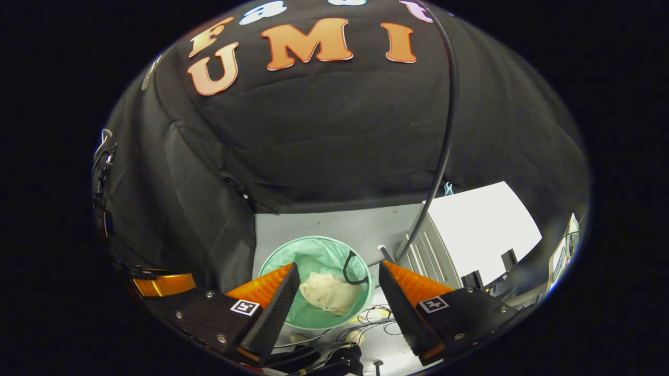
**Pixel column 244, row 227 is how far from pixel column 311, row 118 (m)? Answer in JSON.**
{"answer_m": 0.942}

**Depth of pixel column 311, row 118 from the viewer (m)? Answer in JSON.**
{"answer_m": 0.670}

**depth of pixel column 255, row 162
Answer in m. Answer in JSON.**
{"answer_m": 0.838}

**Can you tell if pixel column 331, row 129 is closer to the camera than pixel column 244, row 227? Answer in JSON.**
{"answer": true}

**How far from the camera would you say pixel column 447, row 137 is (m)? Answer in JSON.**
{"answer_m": 0.273}

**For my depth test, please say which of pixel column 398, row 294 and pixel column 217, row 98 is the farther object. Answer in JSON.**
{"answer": "pixel column 217, row 98"}

